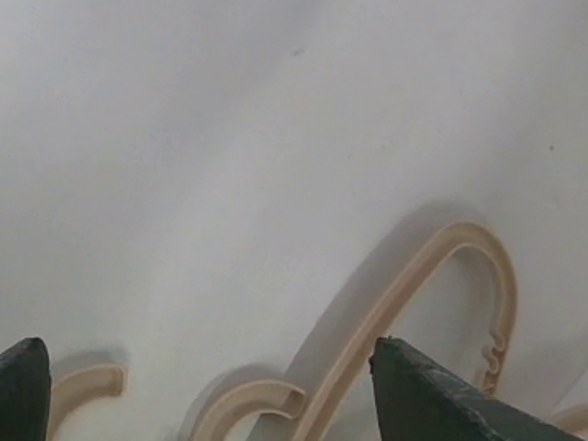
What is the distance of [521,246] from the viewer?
18.52 inches

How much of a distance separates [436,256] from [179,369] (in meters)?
0.17

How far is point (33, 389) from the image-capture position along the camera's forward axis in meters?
0.13

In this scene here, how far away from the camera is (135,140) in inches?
12.49

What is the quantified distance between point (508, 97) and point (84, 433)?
1.120 ft

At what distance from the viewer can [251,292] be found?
34.4 centimetres

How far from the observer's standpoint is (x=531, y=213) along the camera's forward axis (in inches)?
18.89

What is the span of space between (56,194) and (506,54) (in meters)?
0.32

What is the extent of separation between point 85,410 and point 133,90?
0.14m

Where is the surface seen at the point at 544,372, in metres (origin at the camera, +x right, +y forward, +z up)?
(0.160, 0.468, -0.099)

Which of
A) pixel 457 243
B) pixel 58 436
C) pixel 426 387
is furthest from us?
pixel 457 243

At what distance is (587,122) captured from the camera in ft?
1.73

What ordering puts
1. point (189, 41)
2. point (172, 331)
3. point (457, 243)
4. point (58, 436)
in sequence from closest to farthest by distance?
1. point (58, 436)
2. point (172, 331)
3. point (189, 41)
4. point (457, 243)

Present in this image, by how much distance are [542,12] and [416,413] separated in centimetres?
45.1

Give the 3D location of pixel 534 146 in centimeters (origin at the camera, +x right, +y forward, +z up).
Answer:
(15.7, 48.9, 4.7)

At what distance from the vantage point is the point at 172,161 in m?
0.33

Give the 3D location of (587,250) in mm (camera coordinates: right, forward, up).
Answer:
(202, 513, -22)

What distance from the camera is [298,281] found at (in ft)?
1.19

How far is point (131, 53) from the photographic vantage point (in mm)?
321

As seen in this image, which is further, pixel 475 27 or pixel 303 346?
pixel 475 27

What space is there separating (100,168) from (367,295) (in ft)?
0.53

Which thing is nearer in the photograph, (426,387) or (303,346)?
(426,387)

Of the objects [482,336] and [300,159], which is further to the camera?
[482,336]
